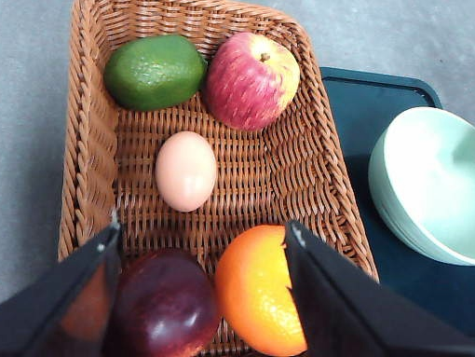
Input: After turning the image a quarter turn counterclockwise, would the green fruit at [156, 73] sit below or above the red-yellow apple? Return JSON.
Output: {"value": "below"}
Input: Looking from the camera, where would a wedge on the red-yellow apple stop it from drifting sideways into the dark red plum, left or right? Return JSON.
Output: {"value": "left"}
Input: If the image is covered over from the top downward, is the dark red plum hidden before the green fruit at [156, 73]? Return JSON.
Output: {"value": "no"}
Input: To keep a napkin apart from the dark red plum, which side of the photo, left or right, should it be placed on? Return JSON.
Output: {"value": "right"}
